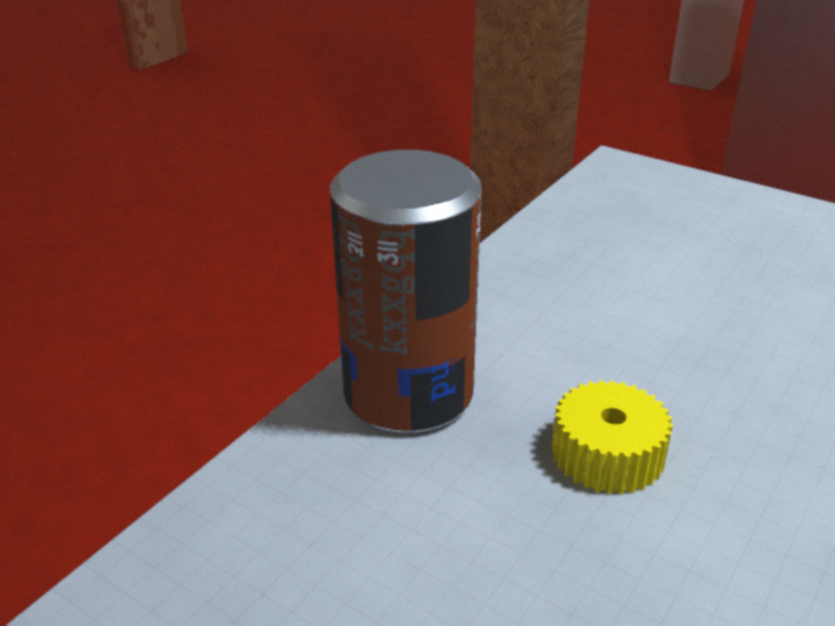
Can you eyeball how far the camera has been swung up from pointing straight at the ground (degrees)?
55°
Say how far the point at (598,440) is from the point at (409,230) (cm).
12.6cm
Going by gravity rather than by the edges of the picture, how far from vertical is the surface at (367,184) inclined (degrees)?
90°
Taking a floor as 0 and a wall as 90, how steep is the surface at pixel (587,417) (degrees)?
0°
